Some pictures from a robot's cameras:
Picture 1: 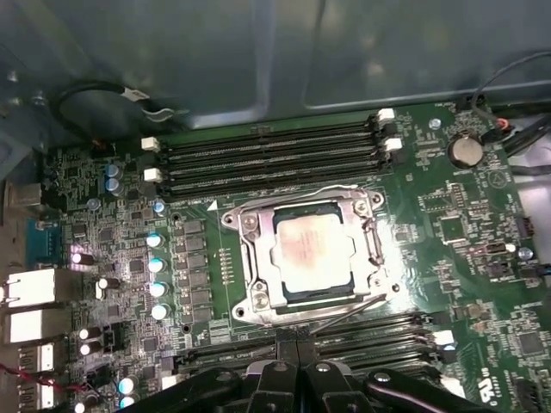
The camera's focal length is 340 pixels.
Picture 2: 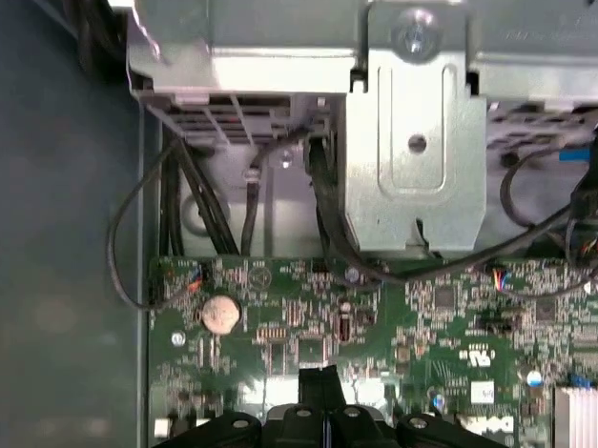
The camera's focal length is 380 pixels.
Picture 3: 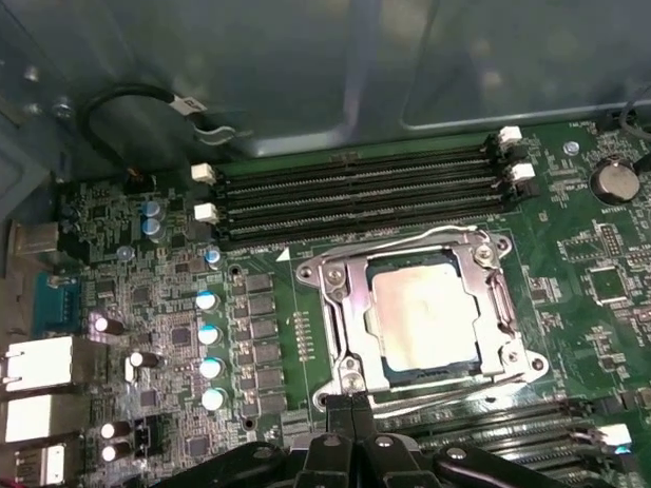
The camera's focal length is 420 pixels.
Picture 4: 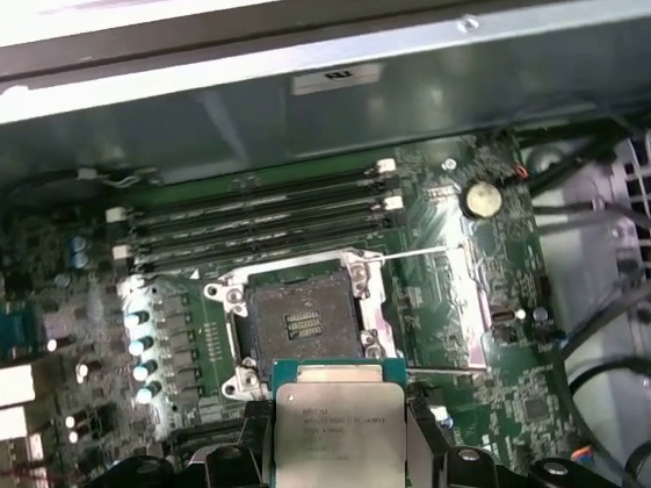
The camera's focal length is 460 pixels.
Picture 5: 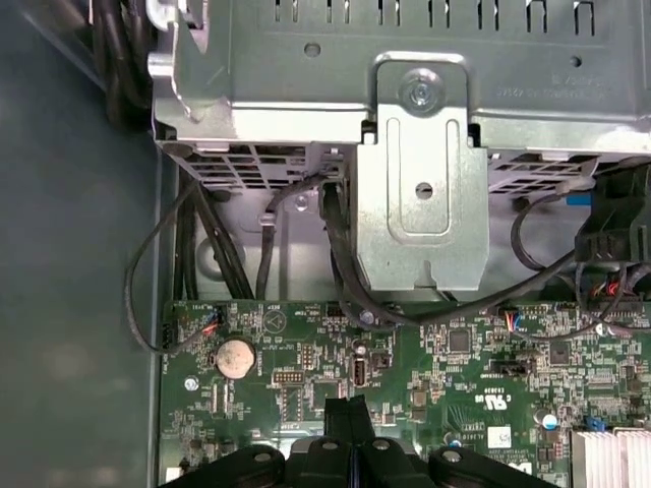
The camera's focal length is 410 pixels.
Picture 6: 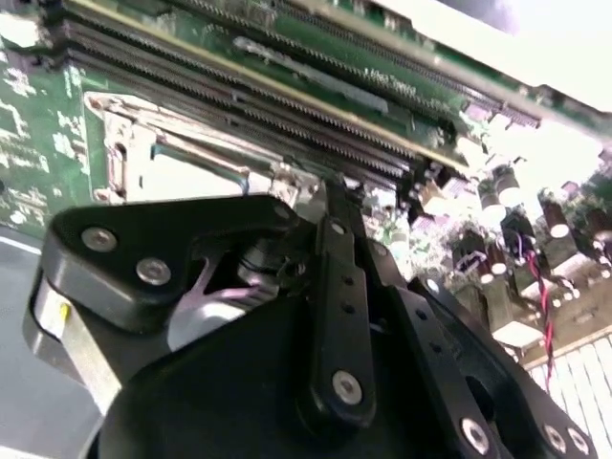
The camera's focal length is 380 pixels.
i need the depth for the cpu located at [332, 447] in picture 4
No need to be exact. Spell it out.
Six inches.

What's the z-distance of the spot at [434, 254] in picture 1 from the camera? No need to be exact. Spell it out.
Eight inches.

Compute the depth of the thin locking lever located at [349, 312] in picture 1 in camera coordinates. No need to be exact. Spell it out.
Eight inches.

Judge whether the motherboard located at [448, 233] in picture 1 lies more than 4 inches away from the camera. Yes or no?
Yes.

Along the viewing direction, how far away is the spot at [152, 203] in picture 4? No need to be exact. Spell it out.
Ten inches.

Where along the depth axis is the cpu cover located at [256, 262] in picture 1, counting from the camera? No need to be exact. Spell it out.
Eight inches.

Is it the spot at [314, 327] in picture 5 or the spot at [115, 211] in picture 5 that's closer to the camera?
The spot at [115, 211] in picture 5.

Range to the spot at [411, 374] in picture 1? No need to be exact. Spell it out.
Seven inches.

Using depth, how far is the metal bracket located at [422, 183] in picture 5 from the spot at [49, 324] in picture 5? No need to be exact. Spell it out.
Five inches.

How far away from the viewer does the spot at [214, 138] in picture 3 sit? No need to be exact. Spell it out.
Eight inches.

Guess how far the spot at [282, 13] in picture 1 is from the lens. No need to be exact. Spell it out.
Six inches.

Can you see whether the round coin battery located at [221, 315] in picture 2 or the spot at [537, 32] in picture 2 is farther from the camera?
The round coin battery located at [221, 315] in picture 2.

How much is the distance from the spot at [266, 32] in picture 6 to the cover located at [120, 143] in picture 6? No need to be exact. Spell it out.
Three inches.

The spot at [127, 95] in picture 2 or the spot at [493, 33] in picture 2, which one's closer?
The spot at [493, 33] in picture 2.

